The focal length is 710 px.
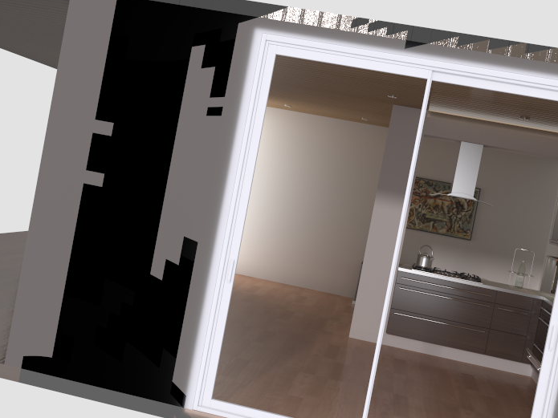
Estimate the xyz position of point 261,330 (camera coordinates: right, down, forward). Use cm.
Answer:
(-19, 130, 769)

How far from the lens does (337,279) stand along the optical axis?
11111mm

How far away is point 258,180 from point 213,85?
648 centimetres

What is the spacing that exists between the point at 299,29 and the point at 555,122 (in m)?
3.49

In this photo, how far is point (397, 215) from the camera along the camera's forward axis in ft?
26.4

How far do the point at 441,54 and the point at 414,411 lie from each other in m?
2.90

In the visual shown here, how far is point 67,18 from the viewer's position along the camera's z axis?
499cm

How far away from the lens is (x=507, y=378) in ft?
24.8

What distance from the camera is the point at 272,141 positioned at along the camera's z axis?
11.2 m

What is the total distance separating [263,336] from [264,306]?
1681 mm

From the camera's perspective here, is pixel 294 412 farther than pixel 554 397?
Yes

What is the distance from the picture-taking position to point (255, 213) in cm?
1131

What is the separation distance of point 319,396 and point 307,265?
551 centimetres

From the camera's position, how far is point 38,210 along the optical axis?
5.05 meters

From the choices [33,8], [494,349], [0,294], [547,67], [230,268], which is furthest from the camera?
[494,349]

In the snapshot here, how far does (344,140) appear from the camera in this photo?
435 inches

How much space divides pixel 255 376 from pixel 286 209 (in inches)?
216

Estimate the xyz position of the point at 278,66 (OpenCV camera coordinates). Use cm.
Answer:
(-1, -137, 684)

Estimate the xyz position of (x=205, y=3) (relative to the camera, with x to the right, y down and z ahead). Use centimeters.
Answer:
(-50, -140, 482)

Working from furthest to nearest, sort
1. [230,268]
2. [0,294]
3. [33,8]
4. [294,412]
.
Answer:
1. [0,294]
2. [33,8]
3. [294,412]
4. [230,268]

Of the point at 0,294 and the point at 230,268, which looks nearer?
the point at 230,268

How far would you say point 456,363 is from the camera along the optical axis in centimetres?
785

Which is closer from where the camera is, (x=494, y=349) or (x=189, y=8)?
(x=189, y=8)
